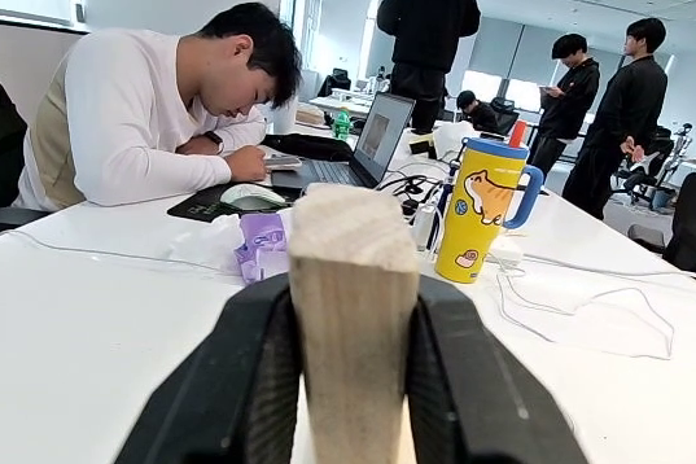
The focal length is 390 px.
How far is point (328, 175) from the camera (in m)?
1.080
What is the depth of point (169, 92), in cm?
88.4
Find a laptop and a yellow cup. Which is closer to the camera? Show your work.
Laptop: pixel (388, 117), depth ≈ 100.7 cm
Yellow cup: pixel (491, 169), depth ≈ 54.6 cm
Compare the depths: 54.6 < 100.7
Closer: yellow cup
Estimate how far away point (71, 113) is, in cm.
69.5
